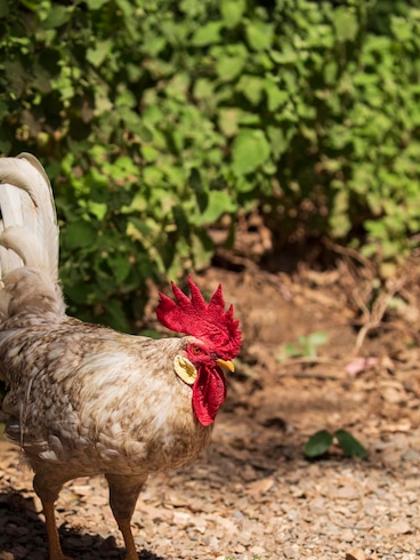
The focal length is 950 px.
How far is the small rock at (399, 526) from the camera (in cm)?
516.4
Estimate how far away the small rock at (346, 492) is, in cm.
556.6
